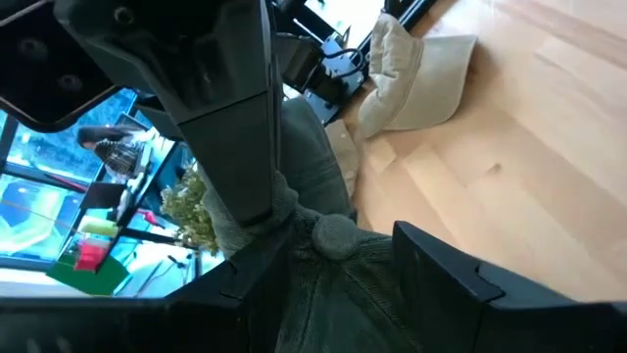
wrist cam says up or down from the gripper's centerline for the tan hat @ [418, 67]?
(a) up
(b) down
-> (a)
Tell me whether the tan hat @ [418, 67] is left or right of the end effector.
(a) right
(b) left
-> (a)
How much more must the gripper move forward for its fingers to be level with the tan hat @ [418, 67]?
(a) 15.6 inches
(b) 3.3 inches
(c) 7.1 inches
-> (a)
